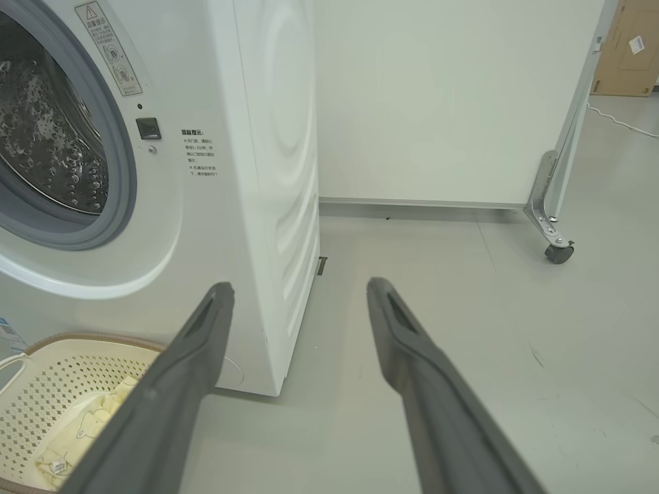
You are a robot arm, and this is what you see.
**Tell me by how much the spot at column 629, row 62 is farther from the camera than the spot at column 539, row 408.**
1725 millimeters

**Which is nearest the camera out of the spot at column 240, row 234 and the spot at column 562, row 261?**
the spot at column 240, row 234

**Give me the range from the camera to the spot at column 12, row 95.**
473 millimeters

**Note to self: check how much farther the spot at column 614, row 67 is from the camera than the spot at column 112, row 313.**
1832 millimeters

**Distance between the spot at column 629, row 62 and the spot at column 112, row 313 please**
3214 millimeters

